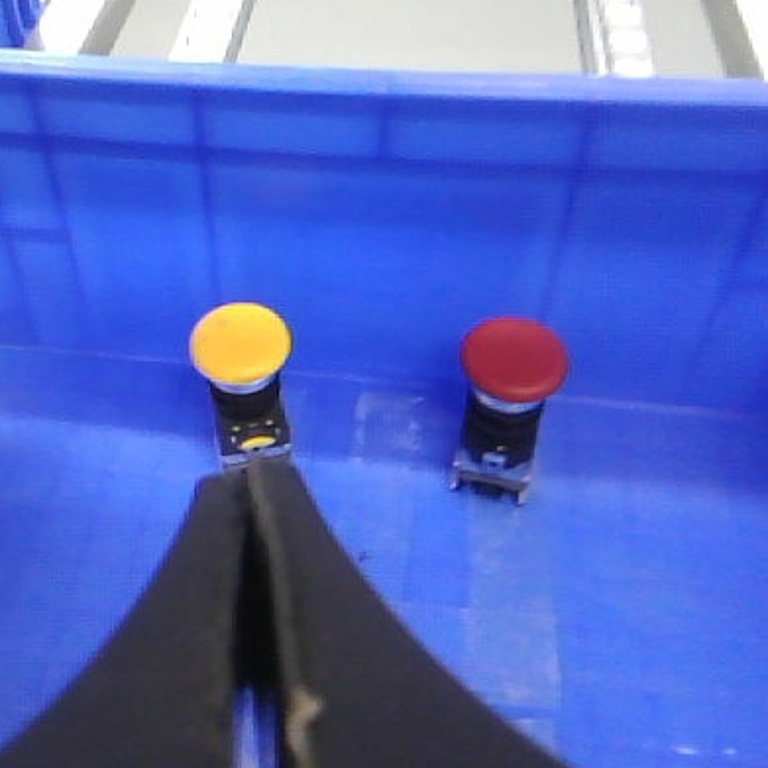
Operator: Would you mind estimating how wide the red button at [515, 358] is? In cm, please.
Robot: 3.7 cm
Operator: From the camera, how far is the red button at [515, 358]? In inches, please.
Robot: 13.4 in
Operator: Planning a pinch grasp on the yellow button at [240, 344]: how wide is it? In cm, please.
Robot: 3.6 cm
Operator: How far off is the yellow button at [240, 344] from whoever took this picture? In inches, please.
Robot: 13.9 in
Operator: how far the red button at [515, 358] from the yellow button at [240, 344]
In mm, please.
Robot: 98 mm
